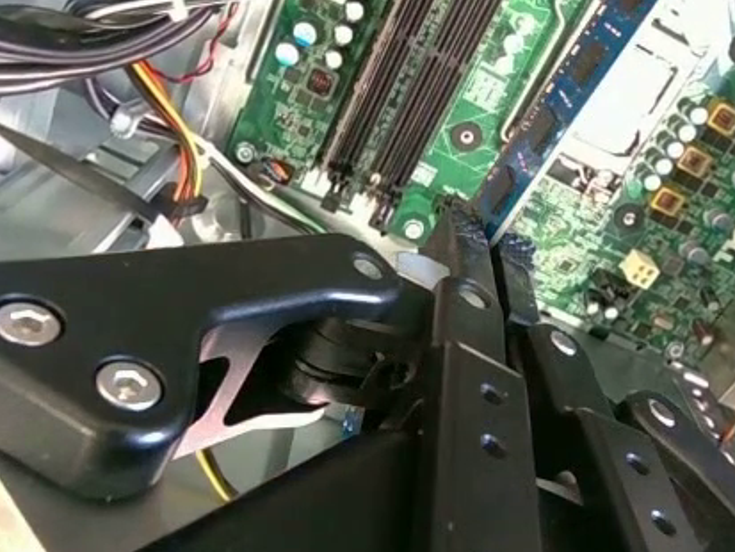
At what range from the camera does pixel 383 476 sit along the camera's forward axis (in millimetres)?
80

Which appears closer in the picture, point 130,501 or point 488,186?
point 130,501

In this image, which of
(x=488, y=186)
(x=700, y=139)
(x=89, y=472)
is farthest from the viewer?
(x=700, y=139)

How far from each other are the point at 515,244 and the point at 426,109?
119 mm

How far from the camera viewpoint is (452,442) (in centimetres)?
7.9

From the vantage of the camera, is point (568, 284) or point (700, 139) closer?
point (700, 139)

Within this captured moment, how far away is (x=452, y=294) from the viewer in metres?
0.123

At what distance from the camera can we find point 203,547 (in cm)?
6.3

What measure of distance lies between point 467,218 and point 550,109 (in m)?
0.032

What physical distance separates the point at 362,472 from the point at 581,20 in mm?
214

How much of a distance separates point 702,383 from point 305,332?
25.7cm

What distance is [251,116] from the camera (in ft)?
0.890

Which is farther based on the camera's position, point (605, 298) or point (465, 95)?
point (605, 298)

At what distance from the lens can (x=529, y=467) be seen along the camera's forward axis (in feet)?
0.265

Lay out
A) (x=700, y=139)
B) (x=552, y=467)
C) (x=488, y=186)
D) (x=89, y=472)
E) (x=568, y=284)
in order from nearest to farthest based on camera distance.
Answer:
(x=89, y=472) < (x=552, y=467) < (x=488, y=186) < (x=700, y=139) < (x=568, y=284)

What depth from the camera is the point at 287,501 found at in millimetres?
71

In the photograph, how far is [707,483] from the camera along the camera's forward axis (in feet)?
0.327

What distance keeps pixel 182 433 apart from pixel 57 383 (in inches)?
0.50

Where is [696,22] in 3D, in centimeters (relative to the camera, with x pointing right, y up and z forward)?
(11.6, 8.9, 24.2)

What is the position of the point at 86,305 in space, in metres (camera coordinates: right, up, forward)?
(-0.031, -0.003, 0.081)

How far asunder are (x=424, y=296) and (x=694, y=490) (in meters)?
0.053

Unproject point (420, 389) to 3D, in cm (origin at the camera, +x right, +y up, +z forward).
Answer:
(0.7, -1.5, 9.6)

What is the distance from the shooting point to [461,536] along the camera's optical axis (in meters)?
0.066
